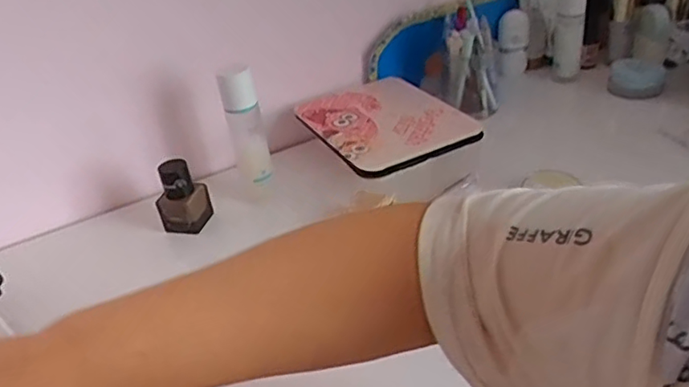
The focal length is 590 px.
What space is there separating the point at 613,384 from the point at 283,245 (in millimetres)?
170

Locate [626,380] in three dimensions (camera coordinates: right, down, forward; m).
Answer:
(0.117, 0.078, 0.244)

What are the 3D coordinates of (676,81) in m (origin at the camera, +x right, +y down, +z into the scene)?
(0.457, -0.154, 0.808)

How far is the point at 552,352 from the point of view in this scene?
26.5 cm

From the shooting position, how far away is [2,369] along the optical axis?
241mm

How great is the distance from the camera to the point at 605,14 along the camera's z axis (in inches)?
39.47

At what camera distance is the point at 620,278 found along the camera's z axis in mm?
241

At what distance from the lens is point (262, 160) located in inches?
28.34

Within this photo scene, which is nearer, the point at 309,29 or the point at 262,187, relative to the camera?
the point at 262,187

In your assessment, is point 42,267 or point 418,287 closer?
point 418,287

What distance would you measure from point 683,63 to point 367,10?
566 millimetres

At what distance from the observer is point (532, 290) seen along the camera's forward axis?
268 mm

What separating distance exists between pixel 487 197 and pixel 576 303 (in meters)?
0.087

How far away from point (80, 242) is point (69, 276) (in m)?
0.043

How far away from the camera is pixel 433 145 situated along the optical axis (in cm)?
68.3

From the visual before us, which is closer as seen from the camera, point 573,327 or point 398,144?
point 573,327

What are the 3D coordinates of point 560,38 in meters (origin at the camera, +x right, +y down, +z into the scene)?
(0.331, -0.236, 0.898)

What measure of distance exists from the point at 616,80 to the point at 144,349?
30.37 inches

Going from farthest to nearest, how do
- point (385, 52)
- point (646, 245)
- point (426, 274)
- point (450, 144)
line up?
point (385, 52)
point (450, 144)
point (426, 274)
point (646, 245)

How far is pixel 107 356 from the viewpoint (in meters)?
0.261

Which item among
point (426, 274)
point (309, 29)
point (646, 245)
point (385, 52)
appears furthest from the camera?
point (309, 29)

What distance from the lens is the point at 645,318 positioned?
0.765 ft
